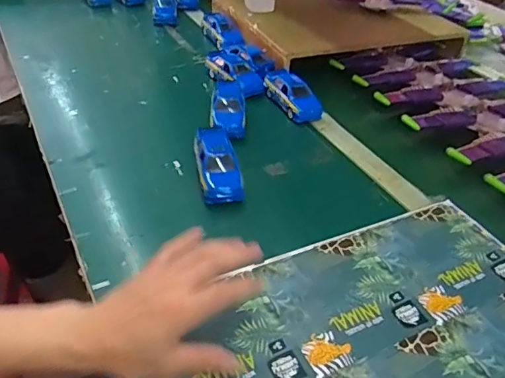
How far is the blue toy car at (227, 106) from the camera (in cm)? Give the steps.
Edge pixels: (232, 81), (232, 138)
Actual size ≈ 9.0 cm
Size in pixels = 138 − 81 = 57 px
Focal length ≈ 490 px
Distance = focal length × actual size ÷ size in pixels = 490 × 9.0 ÷ 57 = 77.4 cm
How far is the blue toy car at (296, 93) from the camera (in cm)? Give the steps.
Edge pixels: (269, 72), (317, 120)
Actual size ≈ 11.1 cm
Size in pixels = √((317 − 269)² + (120 − 72)²) = 68 px
Distance = focal length × actual size ÷ size in pixels = 490 × 11.1 ÷ 68 = 80.0 cm
